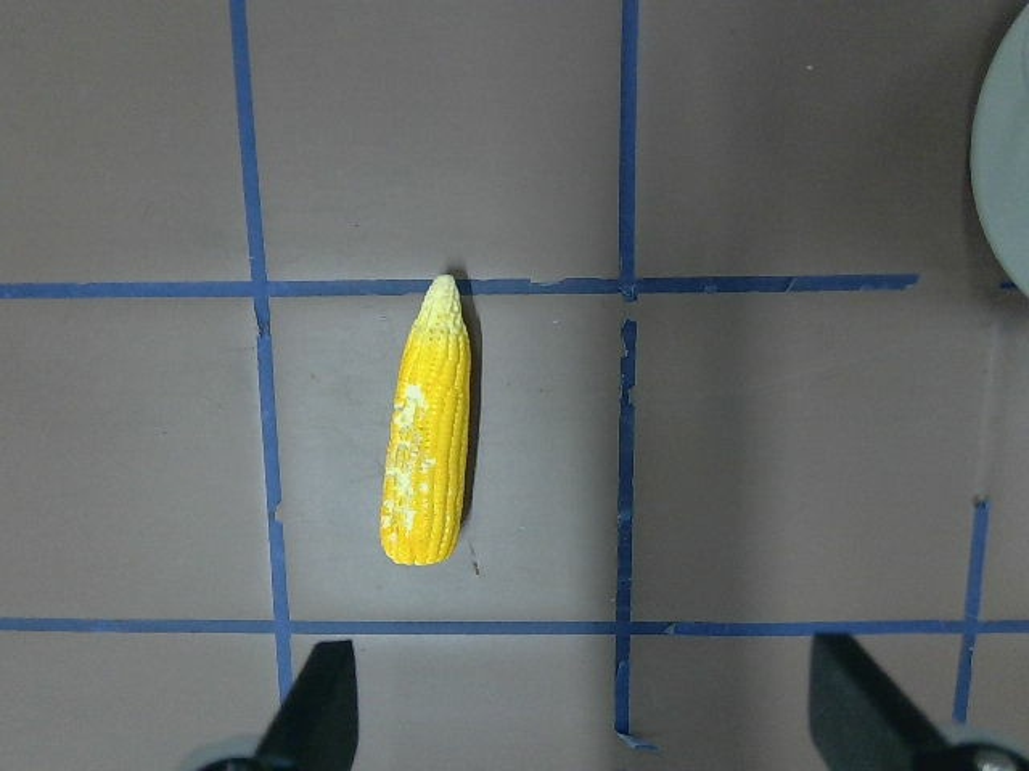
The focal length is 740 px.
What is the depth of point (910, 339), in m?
0.477
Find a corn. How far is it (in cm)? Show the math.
Location: (426, 456)
Edges: (416, 563), (444, 274)
Apparent size = √((444 − 416)² + (563 − 274)²) = 290 px
Actual size ≈ 18.6 cm
Distance from the camera = focal length × actual size ÷ apparent size = 740 × 18.6 ÷ 290 = 47.5 cm
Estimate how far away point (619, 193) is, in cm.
46.5
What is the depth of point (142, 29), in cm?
45.3
